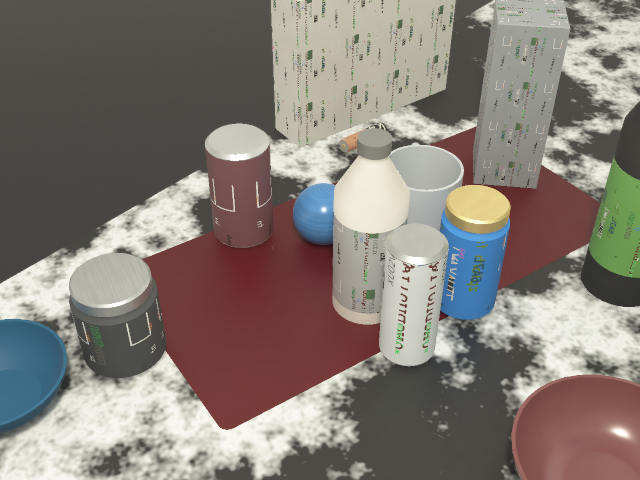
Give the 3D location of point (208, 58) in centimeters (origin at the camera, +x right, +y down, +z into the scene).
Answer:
(-40.6, -66.0, 295.7)

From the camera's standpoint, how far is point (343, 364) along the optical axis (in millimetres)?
758

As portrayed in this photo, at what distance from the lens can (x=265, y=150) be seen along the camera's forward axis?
0.820 meters

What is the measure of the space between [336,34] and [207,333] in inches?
15.87

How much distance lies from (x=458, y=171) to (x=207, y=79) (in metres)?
2.100

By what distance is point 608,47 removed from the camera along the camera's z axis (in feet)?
4.100

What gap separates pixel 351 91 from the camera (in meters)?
1.037

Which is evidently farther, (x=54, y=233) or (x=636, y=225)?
(x=54, y=233)

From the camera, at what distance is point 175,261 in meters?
0.868

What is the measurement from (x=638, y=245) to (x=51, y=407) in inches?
21.99

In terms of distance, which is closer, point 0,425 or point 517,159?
point 0,425

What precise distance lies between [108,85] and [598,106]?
2.053 meters

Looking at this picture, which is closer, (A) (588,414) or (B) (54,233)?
(A) (588,414)

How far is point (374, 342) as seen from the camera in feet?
2.556

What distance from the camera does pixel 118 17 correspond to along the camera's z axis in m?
3.219

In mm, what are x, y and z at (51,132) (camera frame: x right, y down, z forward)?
(-851, -341, 2576)

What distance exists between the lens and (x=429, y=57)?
1093 mm
